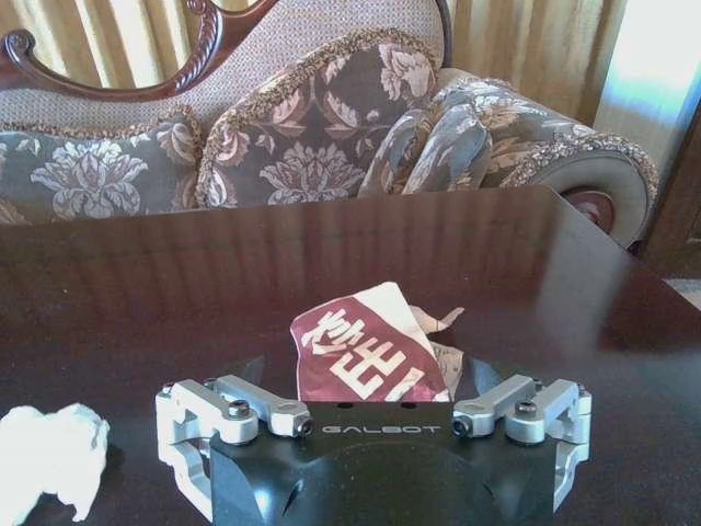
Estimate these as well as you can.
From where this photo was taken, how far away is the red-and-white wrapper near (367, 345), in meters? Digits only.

0.268

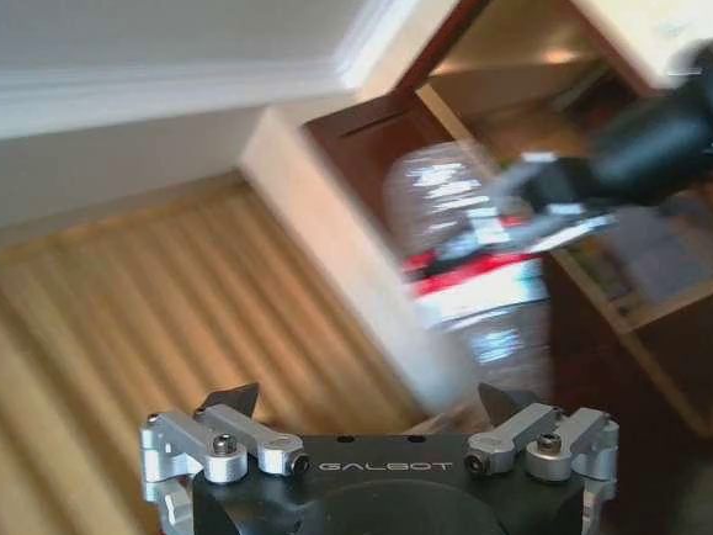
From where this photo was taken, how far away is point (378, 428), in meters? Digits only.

2.162

